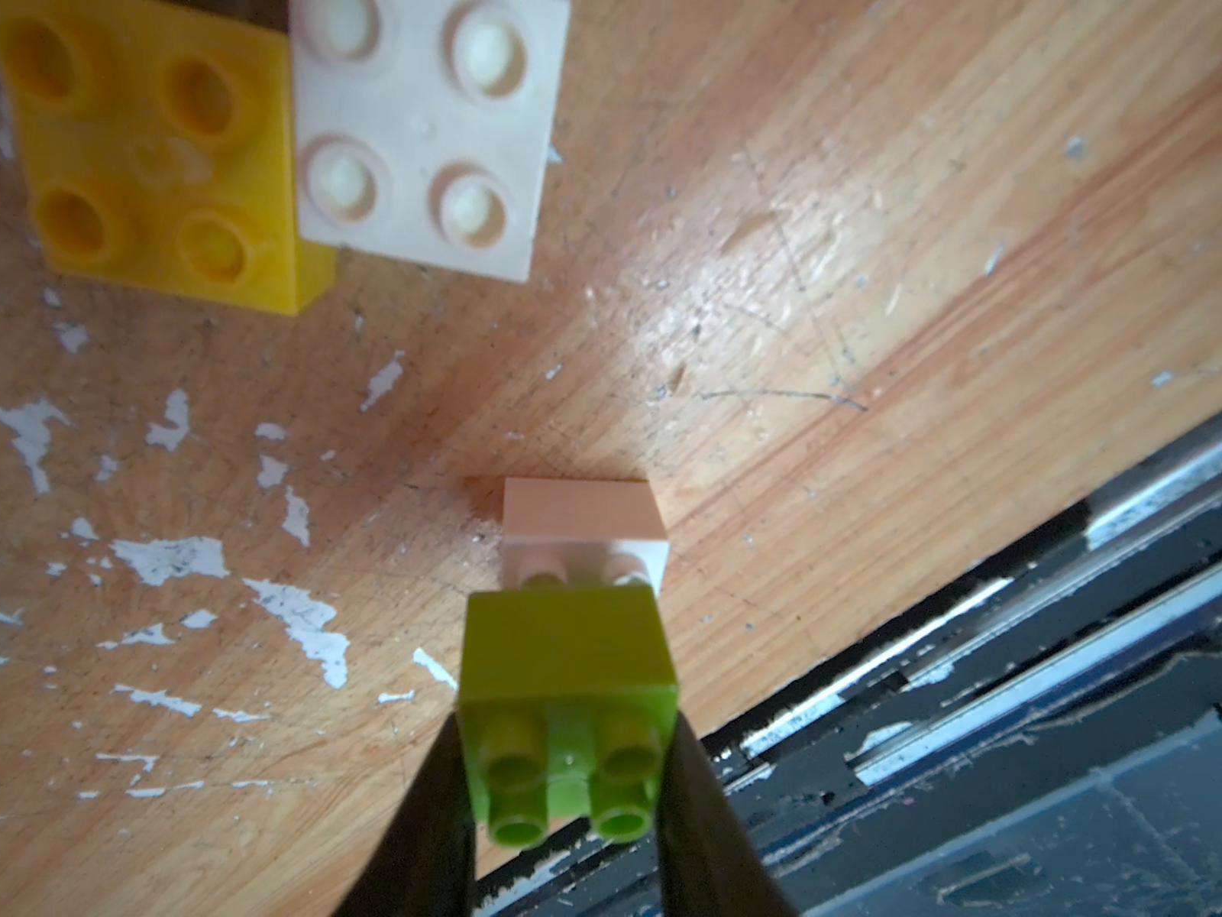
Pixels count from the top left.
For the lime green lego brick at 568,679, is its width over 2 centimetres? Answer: yes
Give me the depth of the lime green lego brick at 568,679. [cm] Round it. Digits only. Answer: 7
